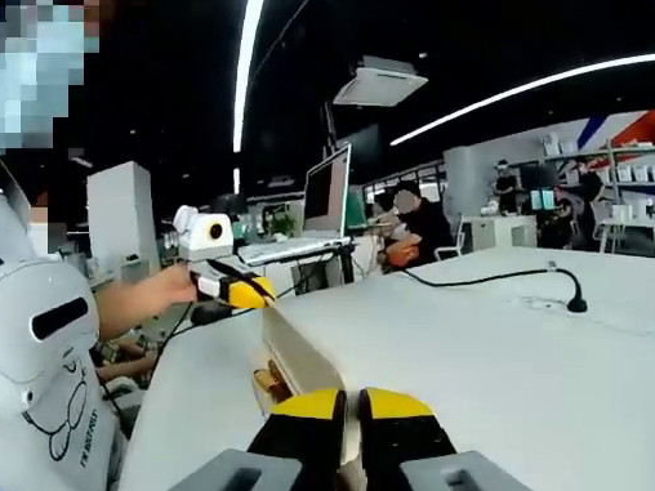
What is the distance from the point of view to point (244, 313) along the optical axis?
57.5 cm

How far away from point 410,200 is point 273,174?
12.772 ft

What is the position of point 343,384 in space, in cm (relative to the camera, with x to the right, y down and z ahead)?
(0.7, 6.9, 12.2)

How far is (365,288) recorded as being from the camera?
663 millimetres

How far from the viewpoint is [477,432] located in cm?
14.9

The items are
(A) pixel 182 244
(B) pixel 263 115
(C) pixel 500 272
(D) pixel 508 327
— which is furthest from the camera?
(B) pixel 263 115

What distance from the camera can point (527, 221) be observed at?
3096 mm

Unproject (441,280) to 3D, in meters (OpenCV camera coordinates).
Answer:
(0.276, 0.082, 0.618)

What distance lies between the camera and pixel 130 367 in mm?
593

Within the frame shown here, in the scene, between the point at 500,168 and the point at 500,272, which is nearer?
the point at 500,272

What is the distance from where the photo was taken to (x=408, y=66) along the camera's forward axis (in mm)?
2665

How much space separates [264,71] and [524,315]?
340.0 cm

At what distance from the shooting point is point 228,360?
34.8 centimetres

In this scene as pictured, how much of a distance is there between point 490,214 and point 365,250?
285.0 centimetres

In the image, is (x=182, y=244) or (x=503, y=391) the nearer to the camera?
(x=503, y=391)

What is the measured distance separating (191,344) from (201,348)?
3.4 cm

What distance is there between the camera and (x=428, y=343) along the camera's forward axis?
0.32 meters
